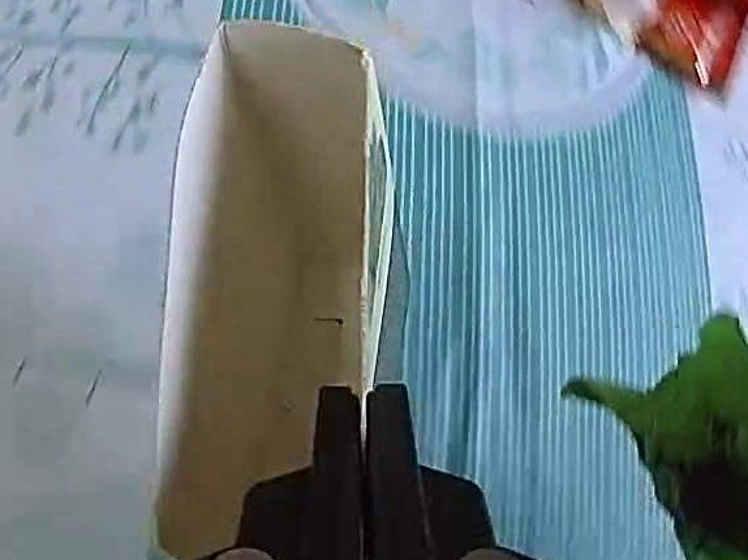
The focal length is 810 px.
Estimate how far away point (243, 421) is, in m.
0.14
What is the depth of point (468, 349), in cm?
29.0
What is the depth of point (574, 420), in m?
0.29
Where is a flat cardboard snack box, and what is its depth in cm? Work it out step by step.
Location: (270, 267)
Edge pixels: (166, 293), (383, 308)
Size in the image = sqrt((383 - 166)**2 + (308 - 293)**2) = 218 px
Actual size ~ 3.8 cm
Distance from the camera = focal length * actual size / size in the image = 810 * 3.8 / 218 = 14.1 cm
